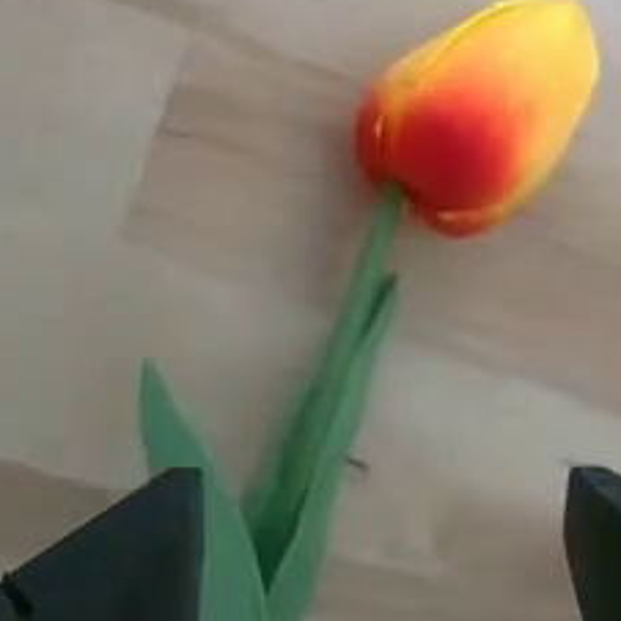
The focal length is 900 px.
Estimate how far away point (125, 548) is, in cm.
8.2
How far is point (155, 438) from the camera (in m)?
0.16
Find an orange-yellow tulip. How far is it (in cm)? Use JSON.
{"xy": [471, 111], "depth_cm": 15.2}
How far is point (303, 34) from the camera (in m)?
0.16
